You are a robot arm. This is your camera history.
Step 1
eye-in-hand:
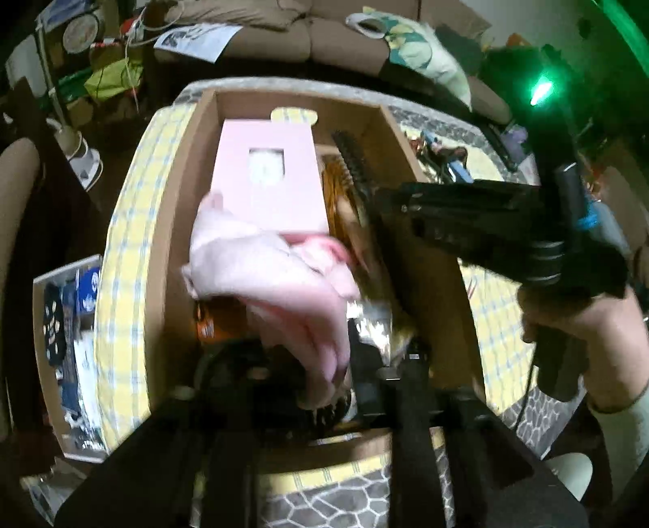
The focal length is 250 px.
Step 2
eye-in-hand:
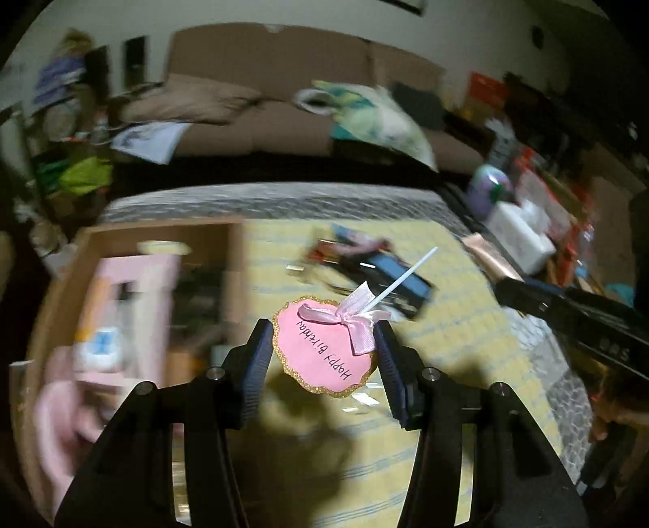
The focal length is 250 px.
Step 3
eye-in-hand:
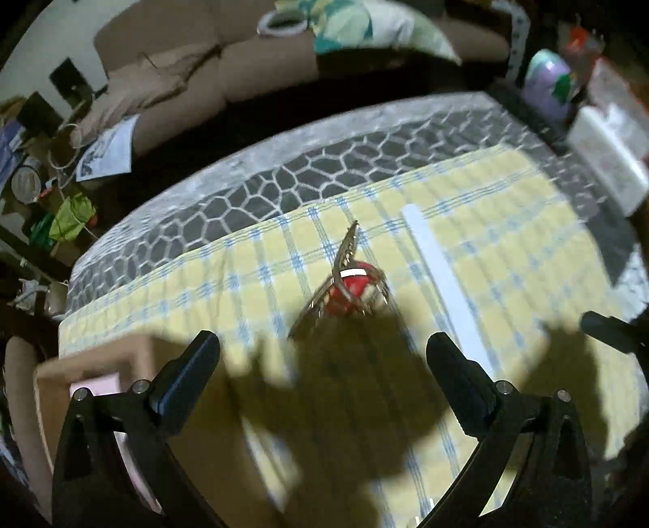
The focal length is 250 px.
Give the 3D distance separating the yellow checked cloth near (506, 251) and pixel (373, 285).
0.130m.
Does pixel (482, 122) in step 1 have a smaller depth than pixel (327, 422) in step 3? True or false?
False.
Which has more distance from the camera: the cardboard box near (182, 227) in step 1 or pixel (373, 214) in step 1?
Pixel (373, 214) in step 1.
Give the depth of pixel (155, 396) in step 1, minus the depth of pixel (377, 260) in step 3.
-0.095m.
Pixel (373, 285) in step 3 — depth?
0.179m.
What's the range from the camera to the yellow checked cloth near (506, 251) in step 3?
0.180m.
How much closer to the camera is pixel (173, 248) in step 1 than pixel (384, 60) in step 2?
0.954m.
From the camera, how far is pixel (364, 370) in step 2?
0.112m.
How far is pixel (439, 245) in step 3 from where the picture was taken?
0.195m.
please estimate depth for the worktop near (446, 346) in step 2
0.293m.
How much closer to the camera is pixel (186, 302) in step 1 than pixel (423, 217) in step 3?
0.043m.
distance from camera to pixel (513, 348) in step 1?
0.281m.
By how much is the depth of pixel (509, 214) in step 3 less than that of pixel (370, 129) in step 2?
0.626m.
